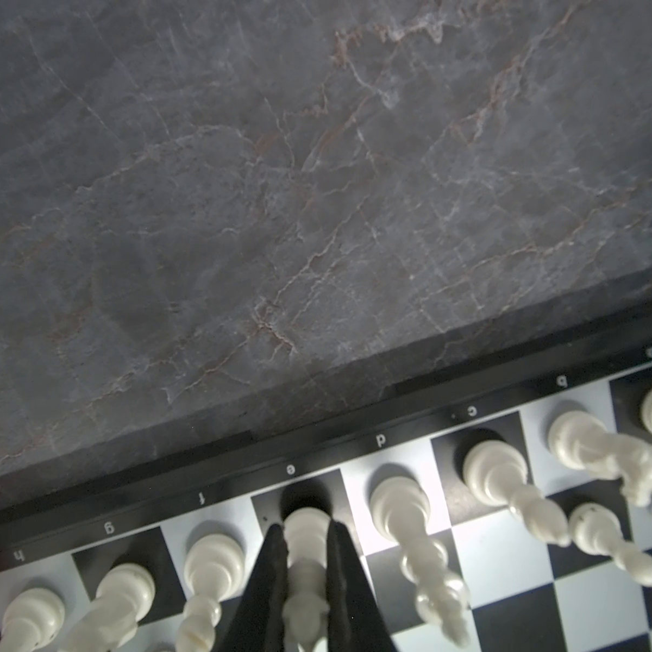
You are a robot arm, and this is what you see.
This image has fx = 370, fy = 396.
L/R of the board located at (552, 599) w.r.t. gripper: Right
the board located at (552, 599) camera depth: 13.2 cm
up/down move to align with the board located at (552, 599) (tool frame): 5.2 cm down
